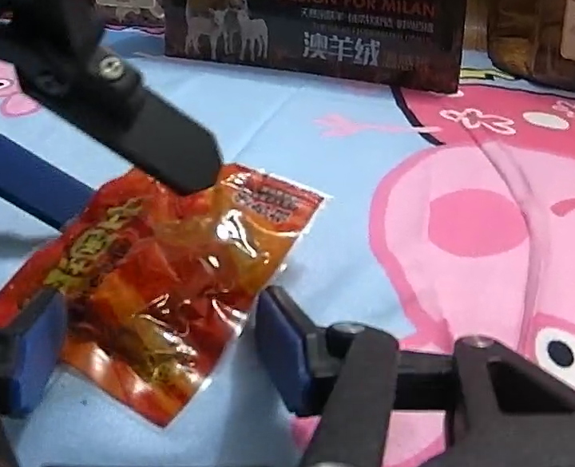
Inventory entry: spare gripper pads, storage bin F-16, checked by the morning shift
Report the depth value at the spot at pixel [357, 259]. Report lengths in millimetres. Answer: 198
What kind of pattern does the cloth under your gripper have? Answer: It has pink cartoon characters on a light blue background.
Which is nearest the camera out of the spot at pixel [465, 148] and the spot at pixel [211, 277]? Answer: spot at pixel [211, 277]
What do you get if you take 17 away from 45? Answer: 28
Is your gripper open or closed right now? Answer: Open, around the packet
Can you see whether the spot seen at [317, 10] or the packet seen at [173, 258] is farther from the camera? Answer: spot seen at [317, 10]
Of the spot at pixel [445, 84] and the spot at pixel [520, 334], which is a longer way from the camera? Answer: spot at pixel [445, 84]
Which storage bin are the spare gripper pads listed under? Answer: The spare gripper pads are listed under bin F-16.
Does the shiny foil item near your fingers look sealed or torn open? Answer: It looks sealed, with no tear visible in the part you can see.
